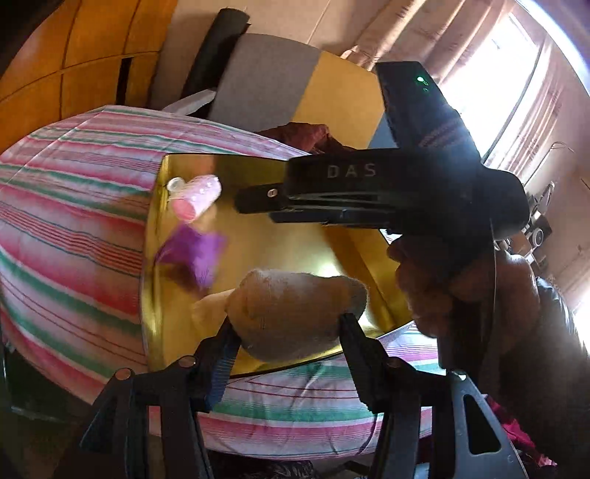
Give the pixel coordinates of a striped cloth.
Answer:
(74, 206)

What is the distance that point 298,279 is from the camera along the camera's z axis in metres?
0.113

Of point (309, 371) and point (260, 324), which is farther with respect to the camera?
point (309, 371)

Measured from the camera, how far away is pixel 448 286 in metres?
0.093

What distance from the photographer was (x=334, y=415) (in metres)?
0.170

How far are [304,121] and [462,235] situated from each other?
1002 mm

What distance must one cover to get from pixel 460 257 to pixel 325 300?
0.071 metres

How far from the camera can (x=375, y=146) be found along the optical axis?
95.3 cm

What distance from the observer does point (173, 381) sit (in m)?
0.064

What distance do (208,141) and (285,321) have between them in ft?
1.439

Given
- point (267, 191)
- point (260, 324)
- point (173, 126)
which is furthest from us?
point (173, 126)

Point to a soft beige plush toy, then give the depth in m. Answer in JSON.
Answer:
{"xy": [295, 310], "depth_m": 0.105}

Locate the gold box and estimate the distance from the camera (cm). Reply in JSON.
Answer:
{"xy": [280, 251], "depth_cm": 27.8}

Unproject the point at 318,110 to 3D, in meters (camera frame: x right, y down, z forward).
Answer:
(0.129, -0.654, 0.849)

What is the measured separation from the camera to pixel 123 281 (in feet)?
0.581

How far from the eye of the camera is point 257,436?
0.142 metres

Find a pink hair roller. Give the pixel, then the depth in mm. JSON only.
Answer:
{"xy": [195, 199], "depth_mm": 237}

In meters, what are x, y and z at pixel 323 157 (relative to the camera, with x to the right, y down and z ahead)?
(0.014, -0.041, 0.086)

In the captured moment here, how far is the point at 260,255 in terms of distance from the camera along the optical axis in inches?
10.33

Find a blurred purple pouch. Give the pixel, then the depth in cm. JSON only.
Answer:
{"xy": [195, 258], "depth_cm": 20.8}

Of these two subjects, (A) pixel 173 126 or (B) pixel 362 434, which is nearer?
(B) pixel 362 434

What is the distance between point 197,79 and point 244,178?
919mm
